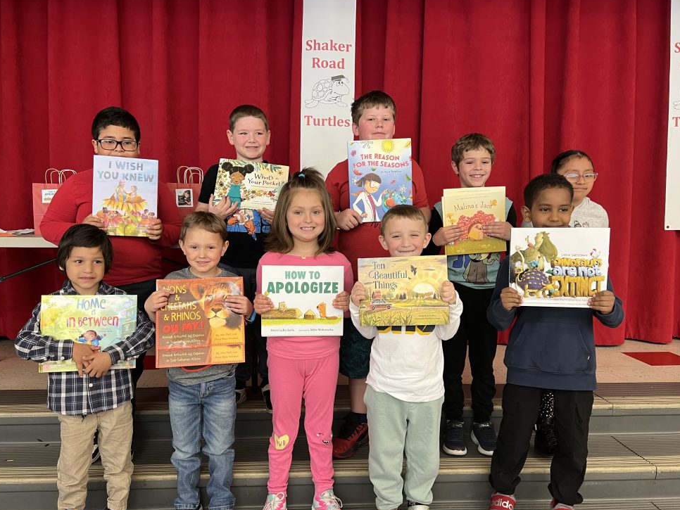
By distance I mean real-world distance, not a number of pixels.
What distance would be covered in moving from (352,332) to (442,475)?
766 millimetres

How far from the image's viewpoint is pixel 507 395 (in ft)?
6.62

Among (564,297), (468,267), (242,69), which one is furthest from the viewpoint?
(242,69)

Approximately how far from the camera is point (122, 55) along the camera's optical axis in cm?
372

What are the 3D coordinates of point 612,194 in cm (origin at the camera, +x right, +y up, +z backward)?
(218, 48, -387)

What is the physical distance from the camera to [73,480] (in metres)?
1.90

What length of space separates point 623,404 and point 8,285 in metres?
4.29

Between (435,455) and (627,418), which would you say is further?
(627,418)

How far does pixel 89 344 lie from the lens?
190 cm

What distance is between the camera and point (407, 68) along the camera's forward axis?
3.77 metres

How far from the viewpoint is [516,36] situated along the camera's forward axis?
150 inches

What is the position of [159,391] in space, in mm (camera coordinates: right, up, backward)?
(-1049, -794, -2805)

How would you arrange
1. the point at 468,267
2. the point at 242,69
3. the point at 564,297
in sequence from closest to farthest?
the point at 564,297 < the point at 468,267 < the point at 242,69

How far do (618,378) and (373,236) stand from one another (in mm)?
2051

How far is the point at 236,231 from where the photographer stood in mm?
2272

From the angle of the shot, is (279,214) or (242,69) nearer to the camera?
(279,214)

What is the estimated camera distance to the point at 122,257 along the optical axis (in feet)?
7.47

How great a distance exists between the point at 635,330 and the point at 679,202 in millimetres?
1097

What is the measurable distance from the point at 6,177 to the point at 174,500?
9.64 ft

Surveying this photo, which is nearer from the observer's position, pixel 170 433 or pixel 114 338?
pixel 114 338

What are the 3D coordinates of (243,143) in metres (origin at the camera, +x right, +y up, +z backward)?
(-0.47, 0.54, -2.36)

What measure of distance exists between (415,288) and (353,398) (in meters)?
0.79

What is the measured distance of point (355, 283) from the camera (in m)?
2.02
